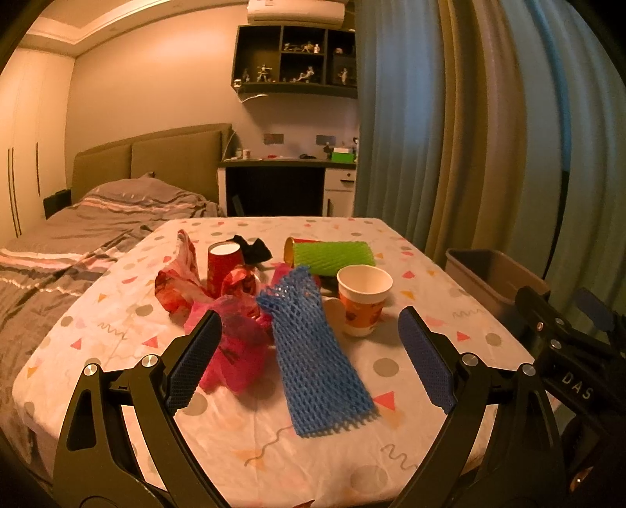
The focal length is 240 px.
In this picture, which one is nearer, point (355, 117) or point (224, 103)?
point (224, 103)

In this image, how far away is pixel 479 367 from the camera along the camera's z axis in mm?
61

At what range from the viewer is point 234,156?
5.952ft

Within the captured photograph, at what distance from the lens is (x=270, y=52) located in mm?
1472

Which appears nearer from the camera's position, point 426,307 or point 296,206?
point 426,307

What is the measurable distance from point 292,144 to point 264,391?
79.97 inches

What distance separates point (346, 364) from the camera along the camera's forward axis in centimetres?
21.8

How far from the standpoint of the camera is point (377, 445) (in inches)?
6.28

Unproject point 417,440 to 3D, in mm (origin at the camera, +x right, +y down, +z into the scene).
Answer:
(103, 186, 157)

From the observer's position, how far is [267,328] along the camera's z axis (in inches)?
10.22

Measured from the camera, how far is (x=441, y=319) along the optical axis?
33.3cm

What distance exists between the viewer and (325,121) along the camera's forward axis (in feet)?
6.21

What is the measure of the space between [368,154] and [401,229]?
0.60m

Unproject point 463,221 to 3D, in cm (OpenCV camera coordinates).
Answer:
(46.5, -8.4, 62.0)

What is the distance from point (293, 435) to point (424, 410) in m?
0.14

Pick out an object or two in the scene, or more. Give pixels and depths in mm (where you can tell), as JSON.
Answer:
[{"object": "pink plastic bag", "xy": [235, 344], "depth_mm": 209}, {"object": "desk", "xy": [289, 176], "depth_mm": 1659}, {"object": "bed", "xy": [78, 234]}, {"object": "black scrap", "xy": [254, 247], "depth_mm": 436}, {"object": "red cup", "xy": [222, 265], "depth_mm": 336}, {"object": "green foam net", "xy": [332, 255]}]

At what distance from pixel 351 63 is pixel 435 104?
137.6cm

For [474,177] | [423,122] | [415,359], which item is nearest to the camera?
[415,359]
